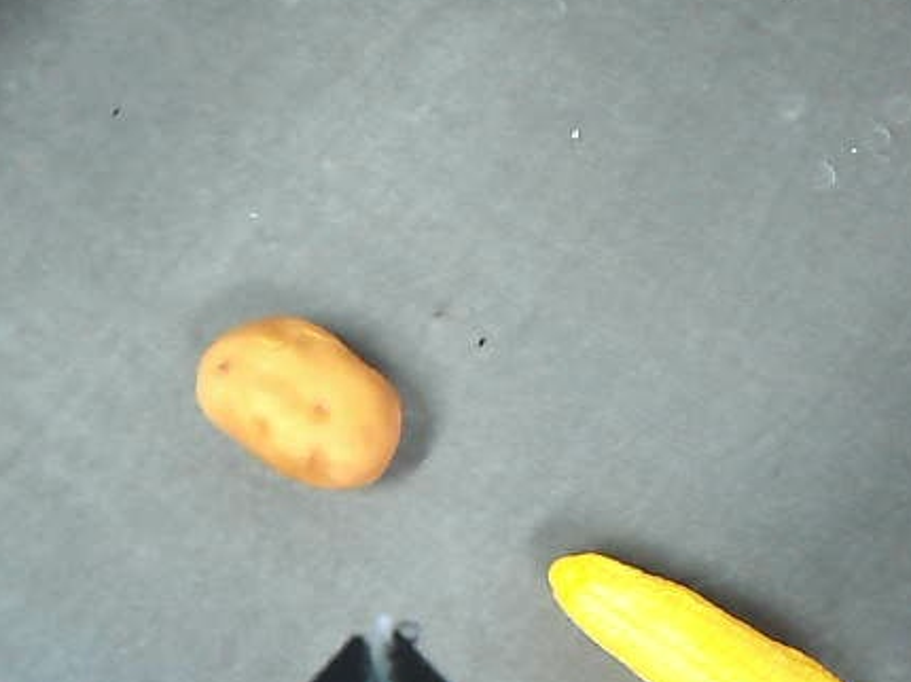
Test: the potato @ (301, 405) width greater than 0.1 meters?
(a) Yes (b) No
(b) No
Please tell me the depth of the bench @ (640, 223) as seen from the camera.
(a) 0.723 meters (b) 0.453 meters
(b) 0.453 meters
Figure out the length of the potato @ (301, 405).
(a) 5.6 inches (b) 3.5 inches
(b) 3.5 inches
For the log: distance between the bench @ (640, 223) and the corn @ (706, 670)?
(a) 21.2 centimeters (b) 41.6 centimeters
(a) 21.2 centimeters
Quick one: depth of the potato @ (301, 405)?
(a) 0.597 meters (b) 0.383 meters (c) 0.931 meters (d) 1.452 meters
(b) 0.383 meters
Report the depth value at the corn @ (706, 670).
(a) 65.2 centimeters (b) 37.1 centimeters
(b) 37.1 centimeters
